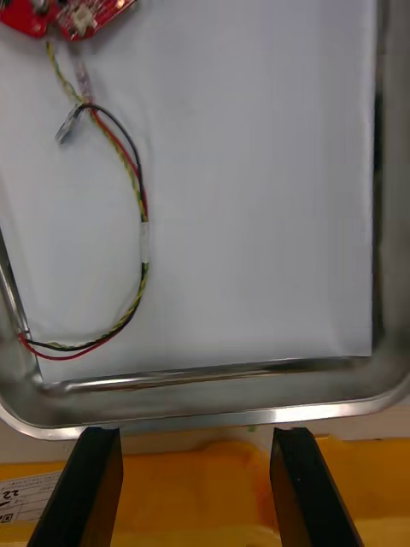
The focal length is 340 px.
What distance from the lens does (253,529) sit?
176 mm

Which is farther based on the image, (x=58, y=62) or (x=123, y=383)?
(x=123, y=383)

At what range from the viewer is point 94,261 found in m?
0.199

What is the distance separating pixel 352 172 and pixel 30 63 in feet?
0.573

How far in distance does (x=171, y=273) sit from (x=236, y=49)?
0.394 feet

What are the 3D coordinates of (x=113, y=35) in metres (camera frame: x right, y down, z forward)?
(-0.041, -0.116, 0.162)

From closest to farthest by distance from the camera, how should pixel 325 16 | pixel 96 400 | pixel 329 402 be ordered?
pixel 325 16, pixel 329 402, pixel 96 400

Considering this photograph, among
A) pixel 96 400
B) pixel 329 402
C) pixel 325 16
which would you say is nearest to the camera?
pixel 325 16

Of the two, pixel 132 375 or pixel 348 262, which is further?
pixel 132 375

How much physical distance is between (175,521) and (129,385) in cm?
8.0

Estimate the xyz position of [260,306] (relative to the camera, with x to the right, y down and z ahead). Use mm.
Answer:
(38, 20, 205)

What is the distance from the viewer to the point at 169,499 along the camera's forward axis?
0.206 m

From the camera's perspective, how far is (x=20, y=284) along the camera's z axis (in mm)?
205

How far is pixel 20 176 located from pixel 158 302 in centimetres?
10.5

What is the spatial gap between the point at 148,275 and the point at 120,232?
0.030 meters

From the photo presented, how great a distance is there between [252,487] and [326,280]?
0.139 meters

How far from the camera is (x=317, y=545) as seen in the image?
0.226 ft

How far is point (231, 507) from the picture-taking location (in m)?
0.196

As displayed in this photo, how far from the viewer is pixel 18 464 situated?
25.4cm

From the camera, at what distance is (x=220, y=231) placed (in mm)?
191

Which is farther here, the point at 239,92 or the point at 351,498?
the point at 351,498

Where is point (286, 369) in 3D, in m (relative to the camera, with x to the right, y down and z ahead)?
(0.056, 0.060, 0.211)

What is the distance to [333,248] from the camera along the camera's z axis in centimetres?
19.2
